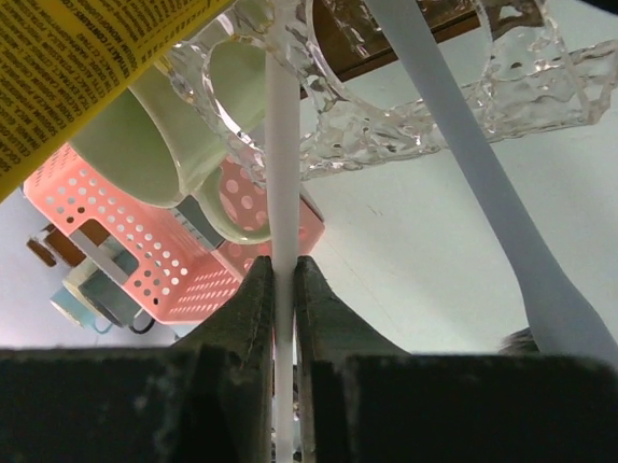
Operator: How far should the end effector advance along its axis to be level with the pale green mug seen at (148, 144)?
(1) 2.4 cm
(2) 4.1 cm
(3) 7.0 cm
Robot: (3)
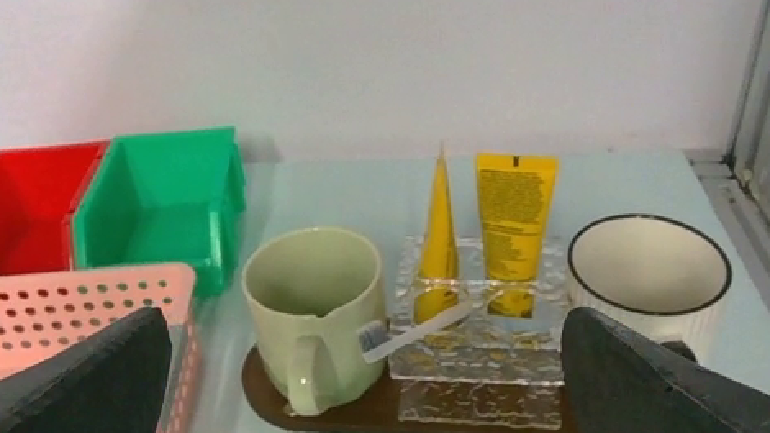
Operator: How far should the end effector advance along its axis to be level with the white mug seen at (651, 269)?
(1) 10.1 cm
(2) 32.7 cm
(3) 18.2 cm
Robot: (3)
